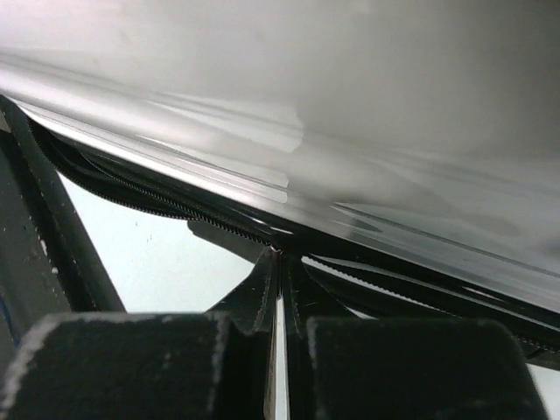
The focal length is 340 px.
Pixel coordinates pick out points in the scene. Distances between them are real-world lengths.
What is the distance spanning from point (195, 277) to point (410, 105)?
187mm

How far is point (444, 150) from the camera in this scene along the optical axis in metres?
0.149

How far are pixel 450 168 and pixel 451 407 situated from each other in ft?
0.449

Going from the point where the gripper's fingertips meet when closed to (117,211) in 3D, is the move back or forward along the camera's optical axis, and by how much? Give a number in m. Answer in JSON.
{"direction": "forward", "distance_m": 0.135}

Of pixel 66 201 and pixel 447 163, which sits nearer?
pixel 447 163

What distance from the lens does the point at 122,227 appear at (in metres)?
0.281

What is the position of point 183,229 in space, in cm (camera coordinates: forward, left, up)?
(26.4, 7.8, -1.3)

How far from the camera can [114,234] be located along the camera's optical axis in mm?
282

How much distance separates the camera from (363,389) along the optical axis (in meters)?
0.030

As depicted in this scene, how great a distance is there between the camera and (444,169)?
0.486 ft

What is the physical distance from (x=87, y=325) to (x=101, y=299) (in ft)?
0.923

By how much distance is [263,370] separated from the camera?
0.182ft

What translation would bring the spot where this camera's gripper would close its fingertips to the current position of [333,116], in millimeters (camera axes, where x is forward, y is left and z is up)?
(4, -24, 60)

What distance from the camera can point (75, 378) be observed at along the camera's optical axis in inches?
1.22

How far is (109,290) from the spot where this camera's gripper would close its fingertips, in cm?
19.4

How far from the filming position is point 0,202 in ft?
1.037

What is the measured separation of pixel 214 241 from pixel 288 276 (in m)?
0.159

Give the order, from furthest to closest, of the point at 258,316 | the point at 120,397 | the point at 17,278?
the point at 17,278 > the point at 258,316 > the point at 120,397

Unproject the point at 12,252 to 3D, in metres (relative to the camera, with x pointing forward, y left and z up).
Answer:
(0.303, 0.244, -0.036)

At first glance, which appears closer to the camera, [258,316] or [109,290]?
[258,316]

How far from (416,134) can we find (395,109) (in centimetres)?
1.4

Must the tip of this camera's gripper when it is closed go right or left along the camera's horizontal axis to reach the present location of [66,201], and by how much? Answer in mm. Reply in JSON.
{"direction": "left", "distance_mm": 192}

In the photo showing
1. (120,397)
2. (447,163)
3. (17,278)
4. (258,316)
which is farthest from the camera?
(17,278)

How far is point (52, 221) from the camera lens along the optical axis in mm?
303

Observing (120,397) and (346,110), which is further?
(346,110)

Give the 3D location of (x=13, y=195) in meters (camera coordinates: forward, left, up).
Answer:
(0.314, 0.251, 0.016)

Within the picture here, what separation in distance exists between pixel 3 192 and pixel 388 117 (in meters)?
0.353
